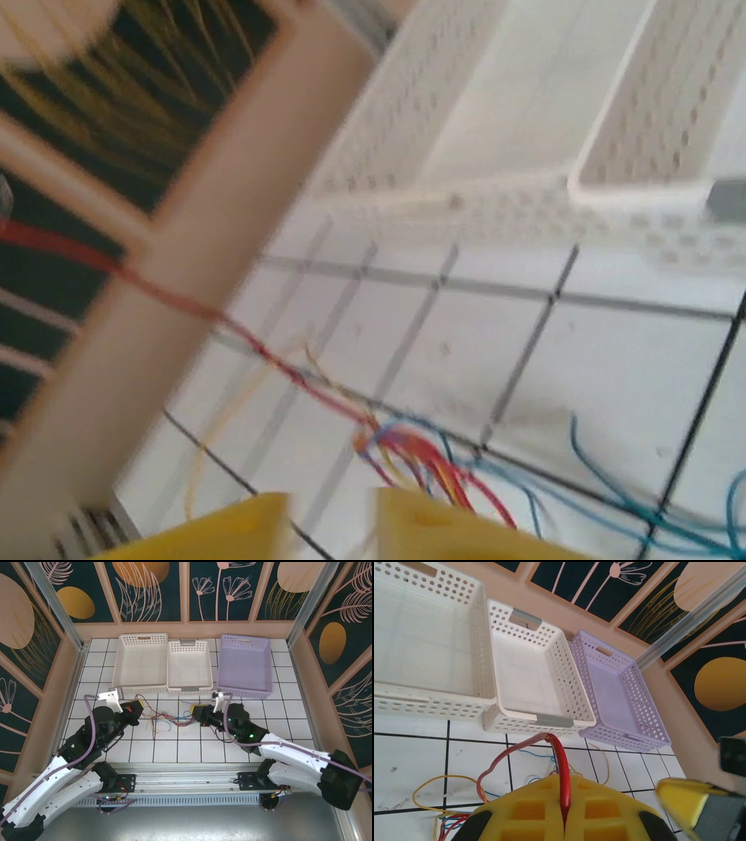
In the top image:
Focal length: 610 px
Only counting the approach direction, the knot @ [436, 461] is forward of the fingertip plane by 19.8 centimetres.
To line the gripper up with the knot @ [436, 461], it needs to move 6.3 centimetres right.
